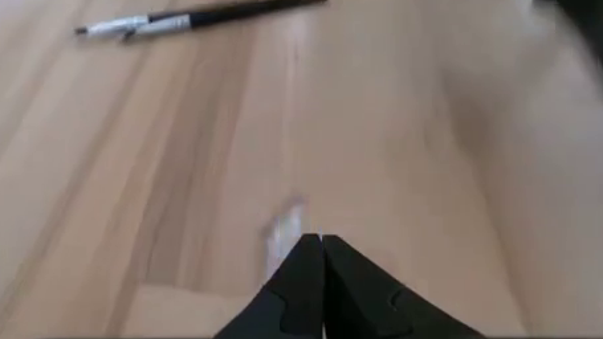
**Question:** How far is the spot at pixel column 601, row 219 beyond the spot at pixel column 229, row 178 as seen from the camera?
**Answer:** 3.9 cm.

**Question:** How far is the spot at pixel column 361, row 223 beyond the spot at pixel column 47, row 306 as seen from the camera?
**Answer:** 5.0 cm.

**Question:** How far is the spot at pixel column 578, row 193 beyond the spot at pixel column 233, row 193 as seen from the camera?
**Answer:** 5.2 cm.

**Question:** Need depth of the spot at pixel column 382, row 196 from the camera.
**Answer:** 18.0 cm.

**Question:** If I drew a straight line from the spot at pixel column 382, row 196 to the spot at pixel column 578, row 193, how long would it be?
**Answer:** 10.7 cm.

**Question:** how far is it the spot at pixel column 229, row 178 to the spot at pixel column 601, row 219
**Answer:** 17.4 cm.

